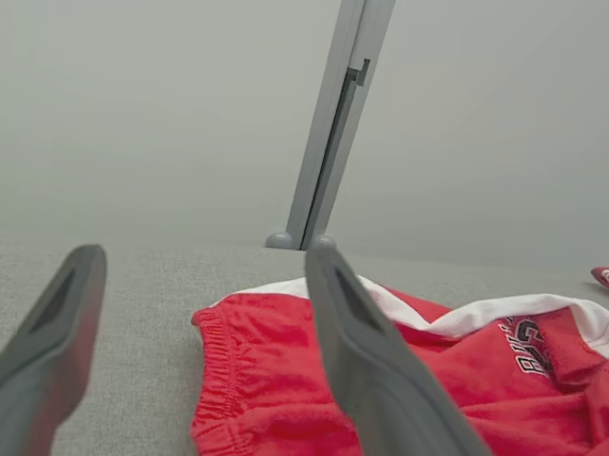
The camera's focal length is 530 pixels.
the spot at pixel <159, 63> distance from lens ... 0.629 m
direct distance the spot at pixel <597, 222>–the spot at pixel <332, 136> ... 0.471 m
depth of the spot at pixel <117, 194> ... 0.693 m
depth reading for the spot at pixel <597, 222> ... 0.911 m
